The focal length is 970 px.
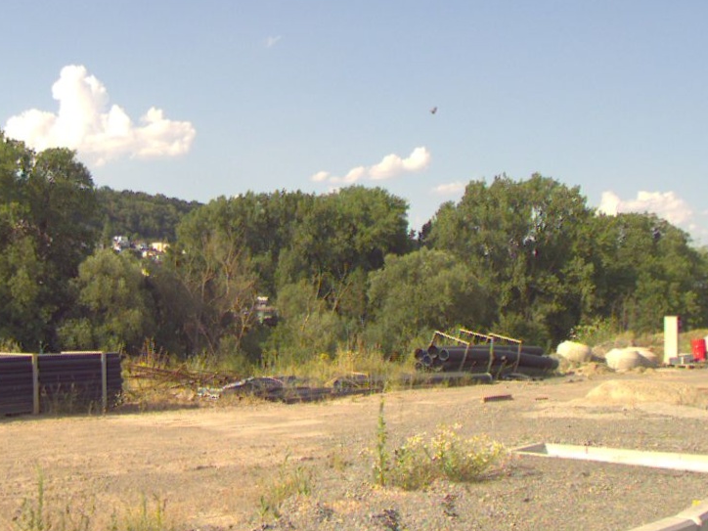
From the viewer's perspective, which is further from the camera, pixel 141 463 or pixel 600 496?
pixel 141 463

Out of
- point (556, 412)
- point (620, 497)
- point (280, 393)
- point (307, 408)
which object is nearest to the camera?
point (620, 497)

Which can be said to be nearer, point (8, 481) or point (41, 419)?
point (8, 481)

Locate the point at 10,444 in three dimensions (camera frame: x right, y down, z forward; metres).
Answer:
(-4.43, 2.23, 11.96)

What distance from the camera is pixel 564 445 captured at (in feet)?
41.2

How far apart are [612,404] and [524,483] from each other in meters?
9.94

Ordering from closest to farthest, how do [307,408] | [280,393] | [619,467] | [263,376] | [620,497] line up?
[620,497], [619,467], [307,408], [280,393], [263,376]

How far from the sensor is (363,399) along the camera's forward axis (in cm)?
2193

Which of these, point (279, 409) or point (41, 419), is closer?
point (41, 419)

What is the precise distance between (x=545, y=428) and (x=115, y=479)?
677 centimetres

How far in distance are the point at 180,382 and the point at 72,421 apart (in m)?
6.07

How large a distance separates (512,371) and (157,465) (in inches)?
896

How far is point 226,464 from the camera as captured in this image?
11121 millimetres

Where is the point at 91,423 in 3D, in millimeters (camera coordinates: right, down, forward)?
(-4117, 2407, 14816)

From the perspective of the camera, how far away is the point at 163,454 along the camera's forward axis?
38.7 ft

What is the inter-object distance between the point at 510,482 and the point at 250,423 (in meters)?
7.30

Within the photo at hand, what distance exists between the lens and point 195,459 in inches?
447

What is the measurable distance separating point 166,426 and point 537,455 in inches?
234

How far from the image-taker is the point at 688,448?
1189 centimetres

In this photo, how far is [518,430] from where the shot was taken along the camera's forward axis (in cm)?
1423

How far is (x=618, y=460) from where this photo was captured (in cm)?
1100

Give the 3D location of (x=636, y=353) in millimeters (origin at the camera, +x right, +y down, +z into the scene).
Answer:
(10399, 3295, 40431)

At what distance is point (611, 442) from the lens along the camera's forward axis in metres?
12.4
